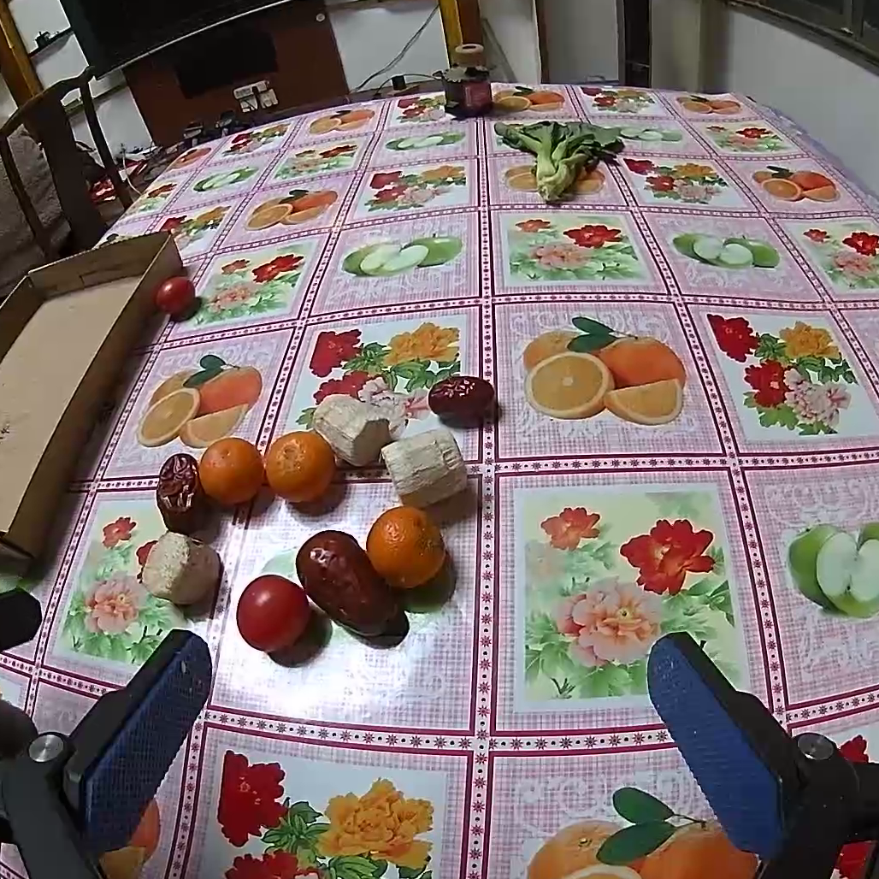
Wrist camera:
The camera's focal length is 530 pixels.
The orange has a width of 0.031 m.
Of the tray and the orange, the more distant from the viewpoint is the tray.
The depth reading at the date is 0.204 m.
